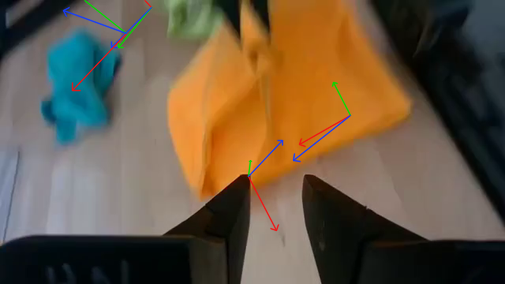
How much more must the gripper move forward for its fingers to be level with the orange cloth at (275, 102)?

15.0 cm.

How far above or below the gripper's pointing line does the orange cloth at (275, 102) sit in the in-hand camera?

0.9 cm up.

